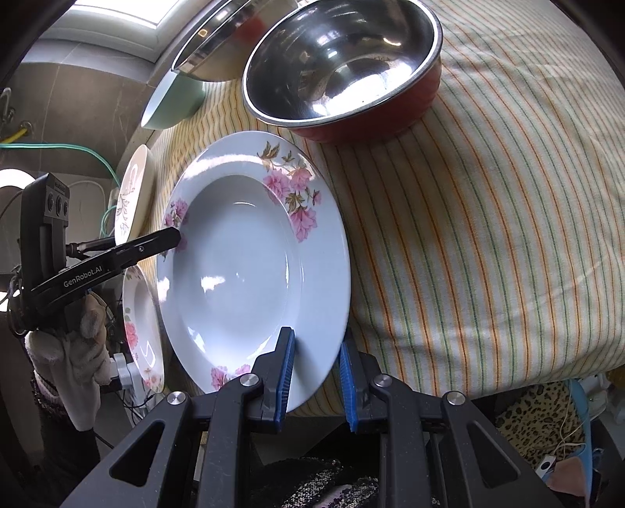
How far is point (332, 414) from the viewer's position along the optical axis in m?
0.15

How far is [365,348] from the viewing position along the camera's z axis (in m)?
0.13

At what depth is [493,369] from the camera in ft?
0.31

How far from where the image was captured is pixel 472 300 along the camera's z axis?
102mm

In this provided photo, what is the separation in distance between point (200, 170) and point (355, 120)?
0.455ft

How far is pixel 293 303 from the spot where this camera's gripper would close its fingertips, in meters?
0.03

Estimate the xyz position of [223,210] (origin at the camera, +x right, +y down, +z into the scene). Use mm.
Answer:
(-70, -47, 172)

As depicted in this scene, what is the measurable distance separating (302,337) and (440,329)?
0.236 ft

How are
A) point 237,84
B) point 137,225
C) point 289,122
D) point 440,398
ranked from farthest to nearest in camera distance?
point 137,225, point 237,84, point 289,122, point 440,398

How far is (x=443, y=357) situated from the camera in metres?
0.11

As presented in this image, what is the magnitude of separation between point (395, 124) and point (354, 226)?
0.199 feet

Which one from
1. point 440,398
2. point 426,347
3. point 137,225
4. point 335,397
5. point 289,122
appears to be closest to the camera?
point 440,398

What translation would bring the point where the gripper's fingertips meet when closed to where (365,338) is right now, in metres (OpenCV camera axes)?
(0.028, 0.002, 0.003)

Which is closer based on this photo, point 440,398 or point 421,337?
point 440,398

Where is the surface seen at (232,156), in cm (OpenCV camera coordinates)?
(-5.6, -7.9, 14.5)

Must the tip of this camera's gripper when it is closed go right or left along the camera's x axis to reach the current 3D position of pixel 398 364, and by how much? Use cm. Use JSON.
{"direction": "right", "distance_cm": 4.6}

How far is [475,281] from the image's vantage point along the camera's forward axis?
0.10 metres

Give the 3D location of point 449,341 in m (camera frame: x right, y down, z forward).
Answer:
(0.070, 0.036, 0.107)

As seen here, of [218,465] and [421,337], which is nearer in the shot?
[218,465]

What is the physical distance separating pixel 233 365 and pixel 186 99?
0.959 feet

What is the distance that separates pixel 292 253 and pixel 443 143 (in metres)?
0.11

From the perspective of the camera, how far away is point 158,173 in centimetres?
28.5

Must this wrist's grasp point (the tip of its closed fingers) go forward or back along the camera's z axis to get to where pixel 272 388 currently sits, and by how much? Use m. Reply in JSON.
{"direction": "back", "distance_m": 0.053}

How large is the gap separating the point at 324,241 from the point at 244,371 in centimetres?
11.0

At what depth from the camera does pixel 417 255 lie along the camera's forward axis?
11.5 cm

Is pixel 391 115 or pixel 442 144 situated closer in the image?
pixel 391 115

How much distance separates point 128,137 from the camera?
1.328 feet
